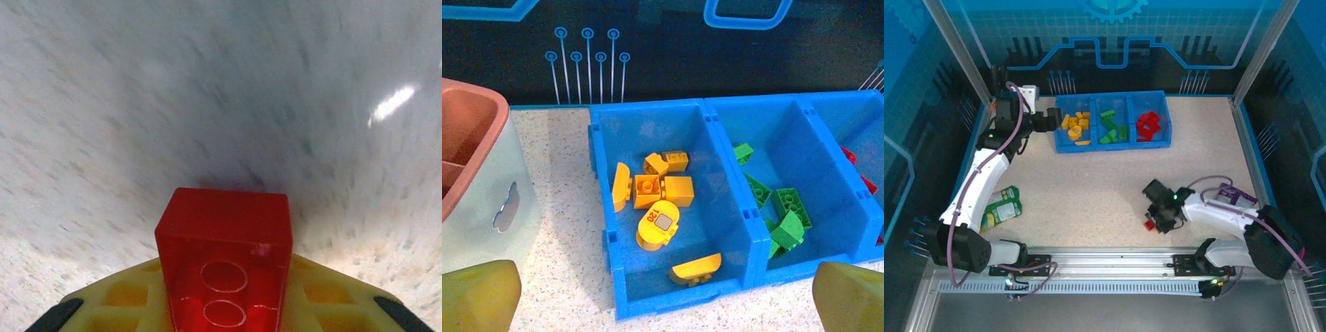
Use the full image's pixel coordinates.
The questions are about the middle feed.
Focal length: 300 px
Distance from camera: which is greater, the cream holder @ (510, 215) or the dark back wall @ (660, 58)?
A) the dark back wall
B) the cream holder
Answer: A
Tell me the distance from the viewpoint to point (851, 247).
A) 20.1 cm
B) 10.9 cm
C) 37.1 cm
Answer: C
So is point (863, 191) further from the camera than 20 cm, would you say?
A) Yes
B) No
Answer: A
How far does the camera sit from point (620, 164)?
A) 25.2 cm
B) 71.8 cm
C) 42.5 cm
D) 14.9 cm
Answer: C
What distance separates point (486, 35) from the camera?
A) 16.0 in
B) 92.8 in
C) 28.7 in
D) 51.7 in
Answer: A
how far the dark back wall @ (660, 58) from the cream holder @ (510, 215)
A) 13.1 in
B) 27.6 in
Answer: A
